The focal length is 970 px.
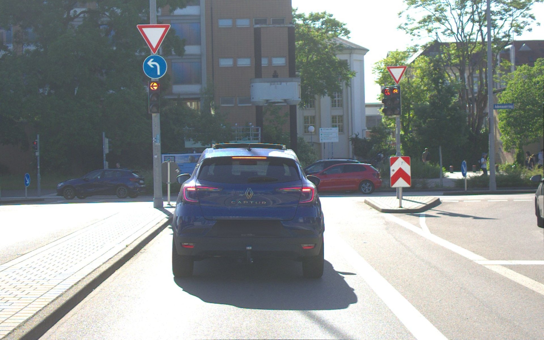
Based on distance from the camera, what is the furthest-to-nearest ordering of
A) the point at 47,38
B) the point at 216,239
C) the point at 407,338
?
the point at 47,38 > the point at 216,239 > the point at 407,338

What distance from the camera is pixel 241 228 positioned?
1083cm

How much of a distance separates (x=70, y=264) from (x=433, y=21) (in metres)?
70.9

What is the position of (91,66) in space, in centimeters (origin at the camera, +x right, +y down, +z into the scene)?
(-1135, -634, 6161)

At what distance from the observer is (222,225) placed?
10.8 m

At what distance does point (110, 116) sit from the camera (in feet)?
212

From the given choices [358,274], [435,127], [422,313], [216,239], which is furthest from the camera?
[435,127]

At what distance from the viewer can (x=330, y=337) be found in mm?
8085

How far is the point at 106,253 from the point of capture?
528 inches

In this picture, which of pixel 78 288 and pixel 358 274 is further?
pixel 358 274

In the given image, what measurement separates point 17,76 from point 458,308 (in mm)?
53665

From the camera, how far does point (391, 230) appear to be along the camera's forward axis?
18.9 metres

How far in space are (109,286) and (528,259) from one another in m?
6.42

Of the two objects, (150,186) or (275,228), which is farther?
(150,186)

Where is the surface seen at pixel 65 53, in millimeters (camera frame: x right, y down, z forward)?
(-12779, -7018, 60665)

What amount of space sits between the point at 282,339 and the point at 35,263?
17.1 ft

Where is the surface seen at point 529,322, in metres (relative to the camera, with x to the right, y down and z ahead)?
(2.35, 1.41, 8.82)

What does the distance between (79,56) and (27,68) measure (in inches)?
132

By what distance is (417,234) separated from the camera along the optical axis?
716 inches

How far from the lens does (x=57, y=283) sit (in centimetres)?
1033

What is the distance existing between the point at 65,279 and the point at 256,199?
2.25 meters

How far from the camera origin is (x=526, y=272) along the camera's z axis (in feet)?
40.8

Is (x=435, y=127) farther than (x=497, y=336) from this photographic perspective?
Yes
